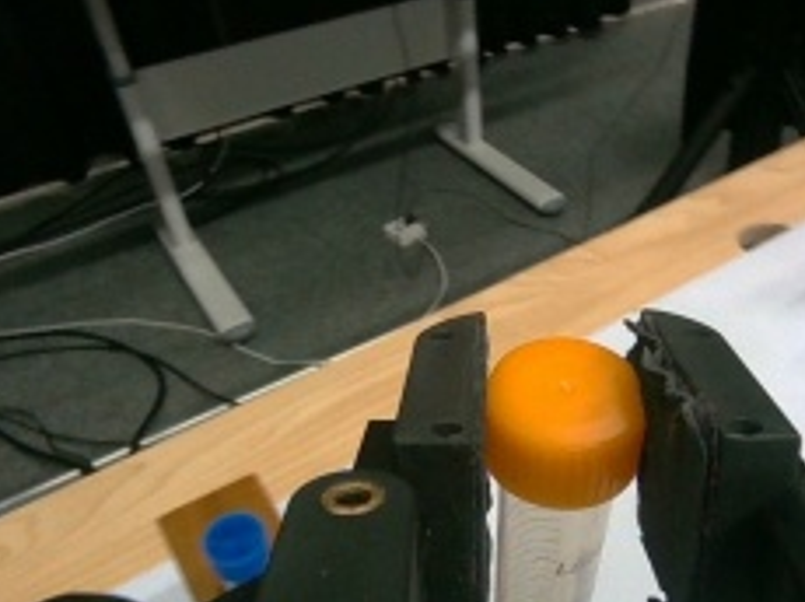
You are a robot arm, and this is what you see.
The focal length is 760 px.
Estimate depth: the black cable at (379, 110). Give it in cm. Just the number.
217.6
